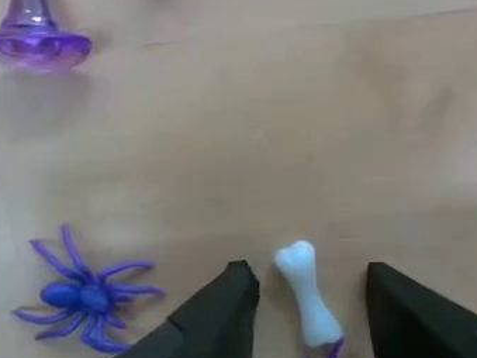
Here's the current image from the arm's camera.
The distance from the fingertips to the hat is 80 millimeters.
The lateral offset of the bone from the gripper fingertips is 3 millimeters left.
